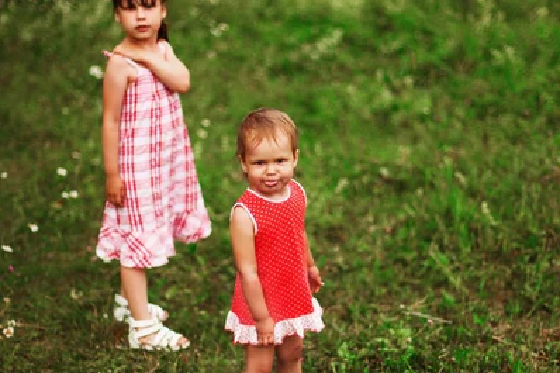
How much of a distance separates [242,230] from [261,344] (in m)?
0.48

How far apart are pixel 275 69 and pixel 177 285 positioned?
3.43m

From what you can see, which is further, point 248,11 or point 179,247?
point 248,11

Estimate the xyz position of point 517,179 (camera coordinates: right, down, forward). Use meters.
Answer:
(1.66, -0.05, 5.47)

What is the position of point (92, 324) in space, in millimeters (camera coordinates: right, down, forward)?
(-1090, 800, 4496)

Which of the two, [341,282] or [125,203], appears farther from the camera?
[341,282]

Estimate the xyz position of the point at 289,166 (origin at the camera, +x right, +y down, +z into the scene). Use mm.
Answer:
(37, -79, 3140)

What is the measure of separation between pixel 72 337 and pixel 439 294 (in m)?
2.21

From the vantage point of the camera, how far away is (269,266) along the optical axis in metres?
3.24

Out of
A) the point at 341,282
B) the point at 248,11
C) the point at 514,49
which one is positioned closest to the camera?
the point at 341,282

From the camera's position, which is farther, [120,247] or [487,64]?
[487,64]

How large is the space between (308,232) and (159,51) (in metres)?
1.98

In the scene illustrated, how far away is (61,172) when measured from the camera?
5.44m

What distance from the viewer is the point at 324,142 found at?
672cm

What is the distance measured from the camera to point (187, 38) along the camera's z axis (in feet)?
27.7

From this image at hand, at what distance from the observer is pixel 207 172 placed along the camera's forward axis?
6.41 meters

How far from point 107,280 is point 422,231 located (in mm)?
2146

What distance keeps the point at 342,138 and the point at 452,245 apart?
185cm

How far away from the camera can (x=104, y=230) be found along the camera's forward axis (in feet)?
14.4

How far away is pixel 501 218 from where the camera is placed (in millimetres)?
5190

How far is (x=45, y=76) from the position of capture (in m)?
7.51

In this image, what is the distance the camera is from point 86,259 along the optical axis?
521 cm

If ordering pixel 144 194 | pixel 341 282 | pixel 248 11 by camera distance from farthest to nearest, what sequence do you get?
pixel 248 11, pixel 341 282, pixel 144 194
